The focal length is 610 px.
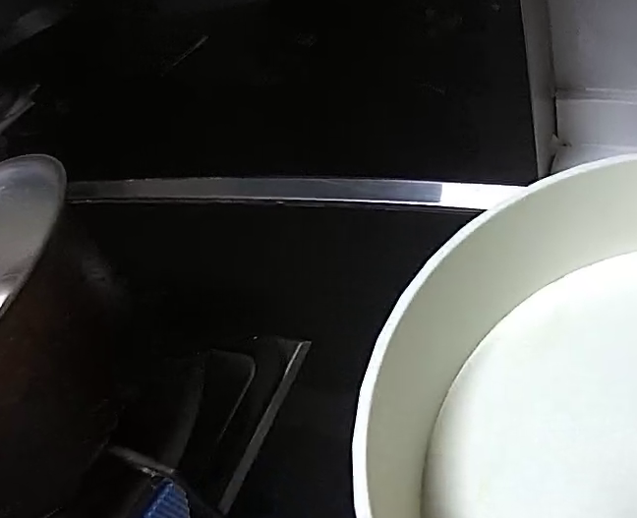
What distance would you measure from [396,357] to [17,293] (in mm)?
147

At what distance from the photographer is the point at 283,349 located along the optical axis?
1.137ft

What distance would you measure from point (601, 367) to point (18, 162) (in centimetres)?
31.7

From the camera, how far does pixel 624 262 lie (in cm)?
28.2

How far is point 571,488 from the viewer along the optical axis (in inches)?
8.30

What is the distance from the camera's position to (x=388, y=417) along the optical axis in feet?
0.71

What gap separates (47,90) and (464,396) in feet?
1.61

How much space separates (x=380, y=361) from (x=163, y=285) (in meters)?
0.26

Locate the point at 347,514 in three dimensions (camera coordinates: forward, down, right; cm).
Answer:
(25.9, 11.7, 1.1)

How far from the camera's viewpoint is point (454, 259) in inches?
9.86

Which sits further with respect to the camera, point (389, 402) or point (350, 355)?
point (350, 355)

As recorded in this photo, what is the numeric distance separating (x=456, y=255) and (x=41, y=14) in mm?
435

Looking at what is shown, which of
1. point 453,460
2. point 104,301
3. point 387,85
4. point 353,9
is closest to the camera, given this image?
point 453,460

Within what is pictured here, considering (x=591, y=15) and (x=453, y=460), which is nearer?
(x=453, y=460)

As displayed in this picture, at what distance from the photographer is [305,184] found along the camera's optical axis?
1.517ft

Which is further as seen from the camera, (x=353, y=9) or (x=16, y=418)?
(x=353, y=9)

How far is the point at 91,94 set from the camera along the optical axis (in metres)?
0.51

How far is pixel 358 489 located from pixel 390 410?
4.4 centimetres

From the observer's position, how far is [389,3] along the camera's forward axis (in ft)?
1.09

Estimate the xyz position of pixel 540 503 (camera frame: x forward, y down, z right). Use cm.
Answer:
(21.1, 9.6, 8.5)

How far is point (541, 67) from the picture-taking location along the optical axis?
352mm

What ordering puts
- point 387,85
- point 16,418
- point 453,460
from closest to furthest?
point 16,418 → point 453,460 → point 387,85

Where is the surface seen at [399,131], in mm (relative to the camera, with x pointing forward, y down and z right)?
(394, -86, 52)
